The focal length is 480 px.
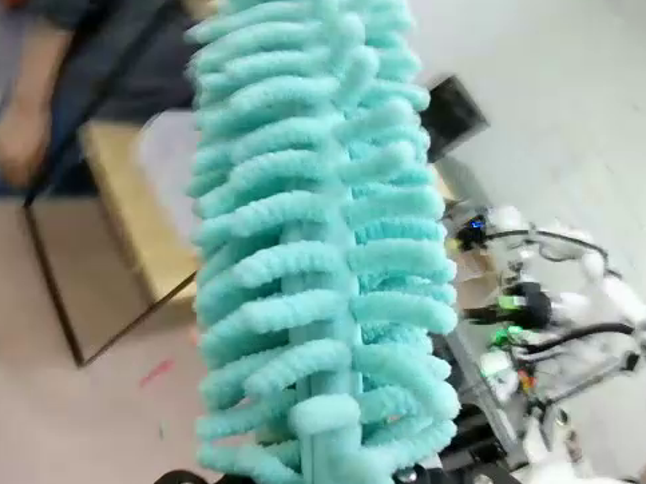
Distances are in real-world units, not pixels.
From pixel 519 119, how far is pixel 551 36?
2.796 ft

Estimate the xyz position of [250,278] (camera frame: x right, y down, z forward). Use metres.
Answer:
(-0.015, 0.007, 0.098)

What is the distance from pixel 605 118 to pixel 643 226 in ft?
3.139

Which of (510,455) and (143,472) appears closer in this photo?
(143,472)

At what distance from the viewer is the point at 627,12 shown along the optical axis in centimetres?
334.3

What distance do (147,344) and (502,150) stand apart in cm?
396.7

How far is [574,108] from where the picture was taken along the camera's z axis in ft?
12.013

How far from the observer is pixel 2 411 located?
0.370m

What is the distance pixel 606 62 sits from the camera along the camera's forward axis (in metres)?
3.491

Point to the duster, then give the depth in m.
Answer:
[317, 244], 0.102 m

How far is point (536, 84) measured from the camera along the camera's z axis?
3.806 metres

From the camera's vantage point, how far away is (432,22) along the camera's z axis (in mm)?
3236

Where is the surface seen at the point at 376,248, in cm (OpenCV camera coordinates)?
(1.2, 0.1, 10.5)

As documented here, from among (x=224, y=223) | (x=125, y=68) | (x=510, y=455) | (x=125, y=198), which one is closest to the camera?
(x=224, y=223)

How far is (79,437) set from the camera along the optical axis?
42.1 centimetres

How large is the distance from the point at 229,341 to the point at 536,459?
93.86 inches

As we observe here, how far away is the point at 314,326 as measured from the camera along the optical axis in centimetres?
9.9

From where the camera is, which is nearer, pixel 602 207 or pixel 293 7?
pixel 293 7
